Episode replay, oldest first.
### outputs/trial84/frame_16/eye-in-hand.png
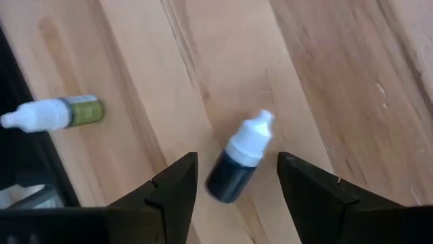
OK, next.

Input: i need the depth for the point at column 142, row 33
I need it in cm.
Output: 12.7 cm
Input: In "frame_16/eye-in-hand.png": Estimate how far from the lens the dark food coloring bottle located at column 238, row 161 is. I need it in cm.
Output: 10.2 cm
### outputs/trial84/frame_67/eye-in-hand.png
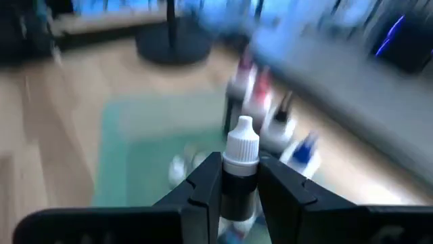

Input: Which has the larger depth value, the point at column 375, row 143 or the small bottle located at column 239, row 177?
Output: The point at column 375, row 143
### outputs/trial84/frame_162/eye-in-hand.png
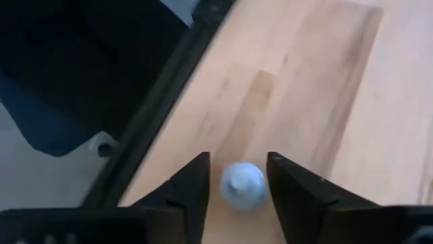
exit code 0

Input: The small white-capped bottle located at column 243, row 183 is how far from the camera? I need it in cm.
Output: 8.5 cm
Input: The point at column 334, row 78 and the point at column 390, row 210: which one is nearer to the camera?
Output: The point at column 390, row 210
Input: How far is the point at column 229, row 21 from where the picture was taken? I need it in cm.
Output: 15.5 cm
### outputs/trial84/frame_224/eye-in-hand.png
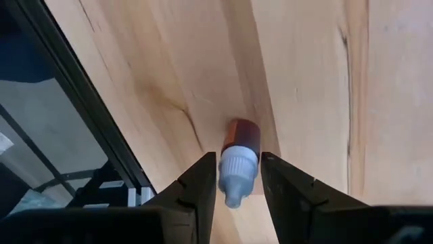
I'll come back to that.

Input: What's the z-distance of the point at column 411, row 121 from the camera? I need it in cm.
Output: 10.5 cm
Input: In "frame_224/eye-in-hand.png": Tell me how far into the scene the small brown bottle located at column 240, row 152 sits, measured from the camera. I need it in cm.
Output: 9.8 cm
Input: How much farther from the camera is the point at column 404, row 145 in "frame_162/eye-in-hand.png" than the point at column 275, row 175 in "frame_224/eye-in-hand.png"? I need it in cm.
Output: 2.6 cm
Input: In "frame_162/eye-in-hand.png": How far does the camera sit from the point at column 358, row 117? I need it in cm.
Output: 11.7 cm
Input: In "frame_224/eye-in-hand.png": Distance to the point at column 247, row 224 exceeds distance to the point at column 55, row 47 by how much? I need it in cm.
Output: 5.1 cm
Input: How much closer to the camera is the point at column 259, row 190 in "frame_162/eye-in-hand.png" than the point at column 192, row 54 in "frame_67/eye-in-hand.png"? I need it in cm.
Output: 35.5 cm
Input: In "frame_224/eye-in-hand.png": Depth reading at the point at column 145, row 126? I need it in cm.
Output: 13.4 cm
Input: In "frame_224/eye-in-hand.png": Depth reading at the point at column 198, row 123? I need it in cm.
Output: 12.7 cm
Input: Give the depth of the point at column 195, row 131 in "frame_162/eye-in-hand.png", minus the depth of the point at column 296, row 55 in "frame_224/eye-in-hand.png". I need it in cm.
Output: 3.1 cm
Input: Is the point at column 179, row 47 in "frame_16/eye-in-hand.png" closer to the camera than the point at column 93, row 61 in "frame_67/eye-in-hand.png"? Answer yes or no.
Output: Yes
